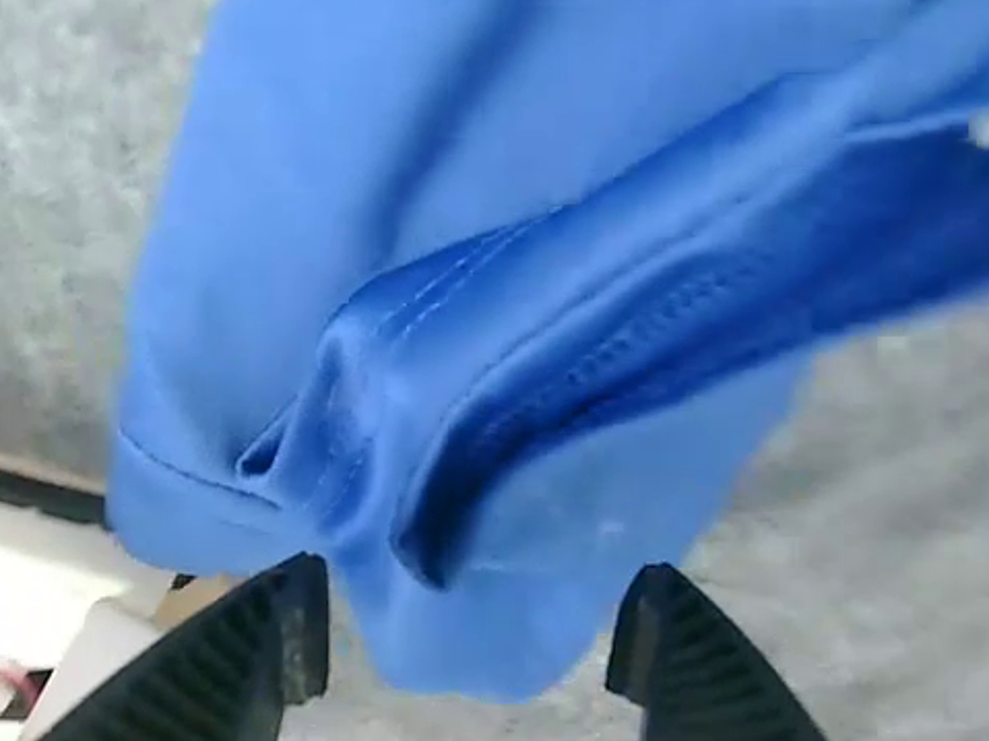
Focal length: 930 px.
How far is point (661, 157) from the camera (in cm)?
14.9
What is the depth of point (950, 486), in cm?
18.6
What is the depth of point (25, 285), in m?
0.188
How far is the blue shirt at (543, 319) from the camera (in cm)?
15.4
